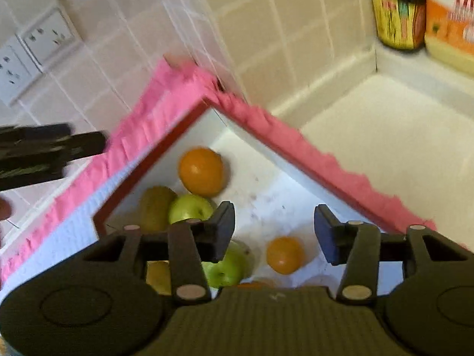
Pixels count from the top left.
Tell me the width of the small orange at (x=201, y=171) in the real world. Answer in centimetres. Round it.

5

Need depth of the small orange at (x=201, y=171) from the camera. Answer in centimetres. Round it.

30

